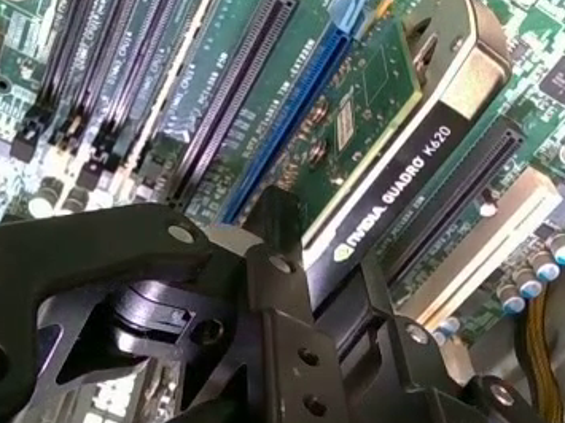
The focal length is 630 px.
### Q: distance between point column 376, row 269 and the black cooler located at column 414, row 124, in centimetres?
About 3.7 cm, straight-line.

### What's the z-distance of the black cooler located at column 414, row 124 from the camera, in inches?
Roughly 4.7 in from the viewpoint.

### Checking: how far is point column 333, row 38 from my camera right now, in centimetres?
The depth is 18.7 cm.

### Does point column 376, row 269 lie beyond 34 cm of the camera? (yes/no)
no

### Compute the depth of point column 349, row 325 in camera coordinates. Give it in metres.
0.134 m from the camera.

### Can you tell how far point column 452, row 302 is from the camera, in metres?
That's 0.222 m.

